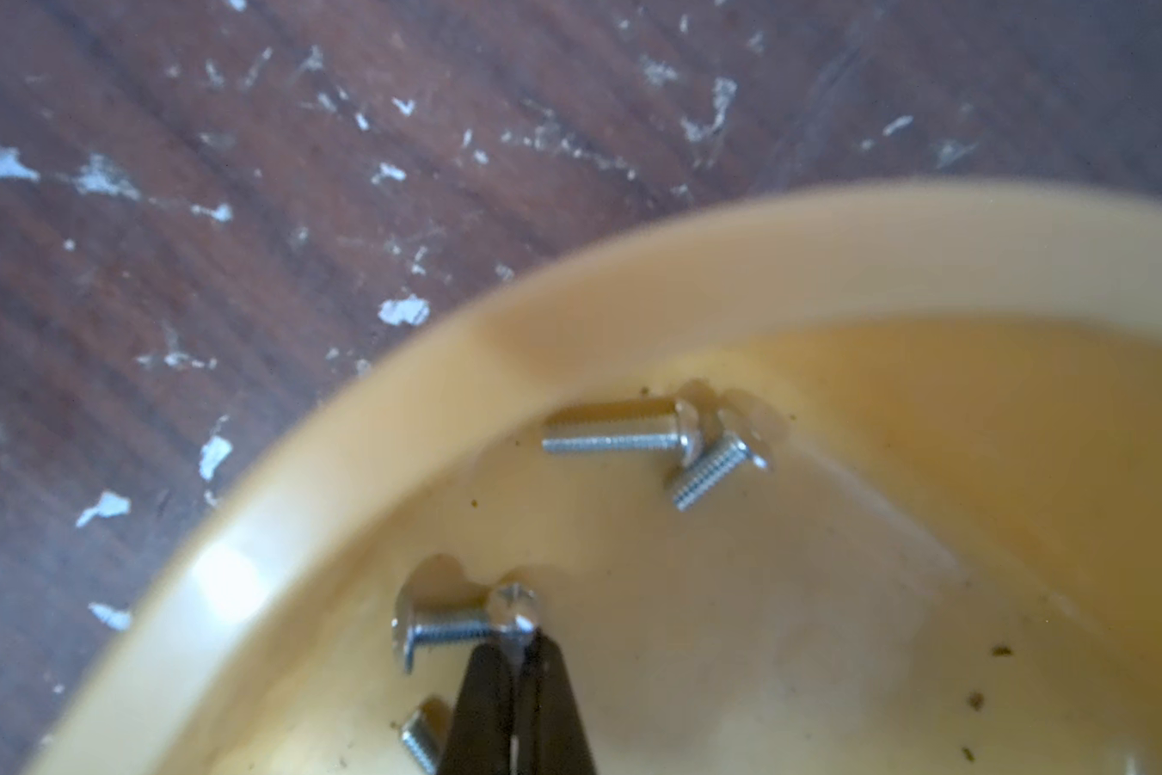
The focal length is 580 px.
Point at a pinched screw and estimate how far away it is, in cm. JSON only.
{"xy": [510, 617], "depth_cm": 9.4}
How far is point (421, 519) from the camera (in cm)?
9.5
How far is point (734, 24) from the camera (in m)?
0.09
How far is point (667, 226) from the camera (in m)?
0.09
